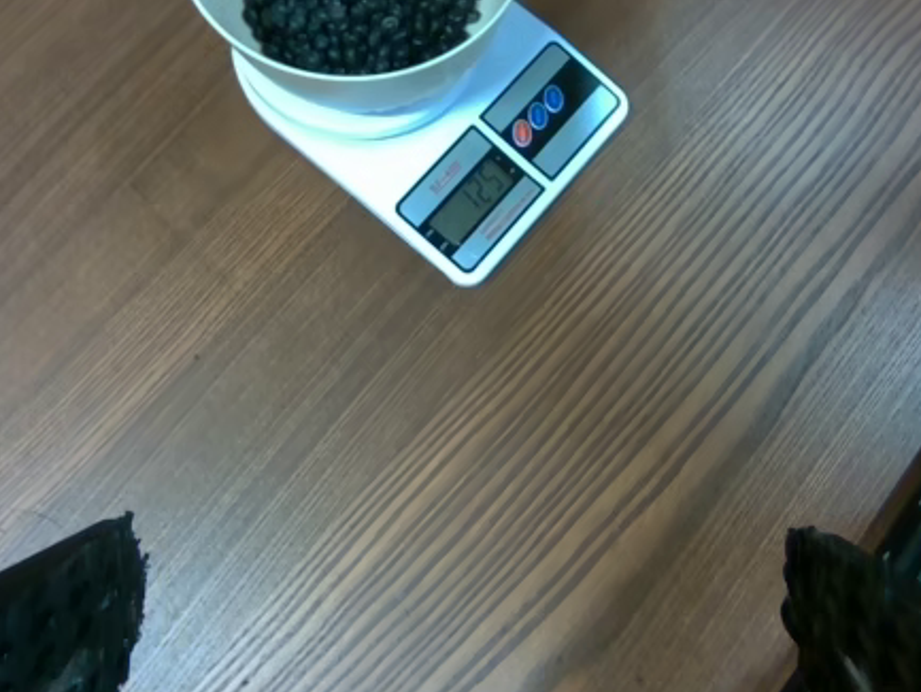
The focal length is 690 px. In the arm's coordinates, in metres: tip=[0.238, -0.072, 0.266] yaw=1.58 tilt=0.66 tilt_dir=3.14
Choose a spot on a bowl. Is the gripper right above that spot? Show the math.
Bowl: pixel (345, 94)
Where the gripper would land: (467, 487)
Offset right in the image ~ -0.059 m
Offset up in the image ~ 0.179 m
Image right, in the arm's axes = (cos(yaw), sin(yaw)) = (cos(1.58), sin(1.58)) = (-0.009, 1.000)
Image up, in the arm's axes = (-sin(yaw), cos(yaw)) = (-1.000, -0.009)
Move = offset right * image right + offset up * image up = -0.059 * (-0.009, 1.000) + 0.179 * (-1.000, -0.009) = (-0.178, -0.061) m
Target = tip + move = (0.238, -0.072) + (-0.178, -0.061) = (0.060, -0.133) m
Distance to move = sqrt((-0.178)**2 + (-0.061)**2) = 0.188 m
Lined up (within 0.02 m)? 0.188 >= 0.02, so no
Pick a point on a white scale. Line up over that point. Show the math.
White scale: pixel (456, 167)
Where the gripper would land: (467, 487)
Offset right in the image ~ -0.008 m
Offset up in the image ~ 0.173 m
Image right, in the arm's axes = (cos(yaw), sin(yaw)) = (cos(1.58), sin(1.58)) = (-0.009, 1.000)
Image up, in the arm's axes = (-sin(yaw), cos(yaw)) = (-1.000, -0.009)
Move = offset right * image right + offset up * image up = -0.008 * (-0.009, 1.000) + 0.173 * (-1.000, -0.009) = (-0.173, -0.010) m
Target = tip + move = (0.238, -0.072) + (-0.173, -0.010) = (0.065, -0.082) m
Distance to move = sqrt((-0.173)**2 + (-0.010)**2) = 0.173 m
Lined up before moving (within 0.02 m)? 0.173 >= 0.02, so no
